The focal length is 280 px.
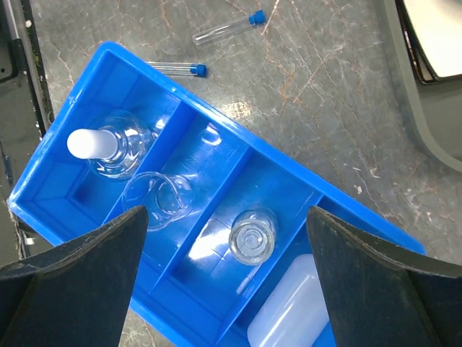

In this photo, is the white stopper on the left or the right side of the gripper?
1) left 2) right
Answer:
1
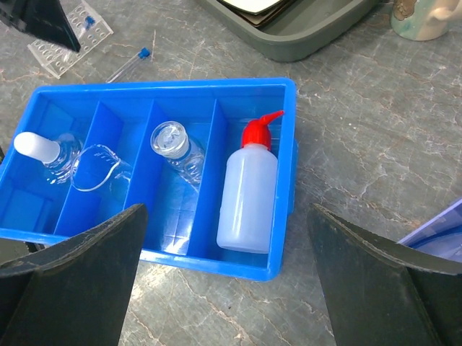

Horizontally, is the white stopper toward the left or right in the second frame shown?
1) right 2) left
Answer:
2
